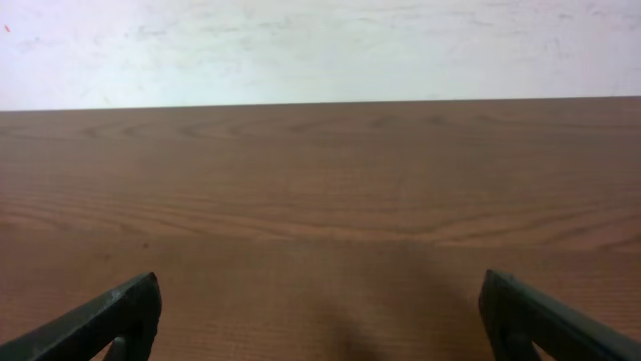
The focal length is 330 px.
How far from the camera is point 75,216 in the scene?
1.291 feet

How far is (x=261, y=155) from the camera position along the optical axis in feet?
1.549

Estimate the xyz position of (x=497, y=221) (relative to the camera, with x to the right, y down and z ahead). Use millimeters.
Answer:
(183, 43, 330)

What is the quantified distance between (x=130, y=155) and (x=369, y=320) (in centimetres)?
44.4

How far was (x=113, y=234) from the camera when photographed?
0.362 meters

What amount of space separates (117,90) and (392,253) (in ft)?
2.151

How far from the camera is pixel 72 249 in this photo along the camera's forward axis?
1.143 ft

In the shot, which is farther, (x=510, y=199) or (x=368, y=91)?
(x=368, y=91)

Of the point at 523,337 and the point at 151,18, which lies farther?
the point at 151,18

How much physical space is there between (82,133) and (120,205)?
0.286 meters

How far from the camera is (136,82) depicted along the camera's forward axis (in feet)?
2.137

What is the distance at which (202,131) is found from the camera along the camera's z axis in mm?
553

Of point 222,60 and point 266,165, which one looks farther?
point 222,60

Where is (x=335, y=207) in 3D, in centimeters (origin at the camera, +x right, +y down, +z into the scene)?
(2.0, 3.2, 37.0)

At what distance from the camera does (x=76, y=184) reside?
45.3cm

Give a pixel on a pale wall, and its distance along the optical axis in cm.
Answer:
[321, 45], 55.9 cm

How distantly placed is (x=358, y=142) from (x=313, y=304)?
0.271 m

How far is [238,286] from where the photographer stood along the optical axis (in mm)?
292
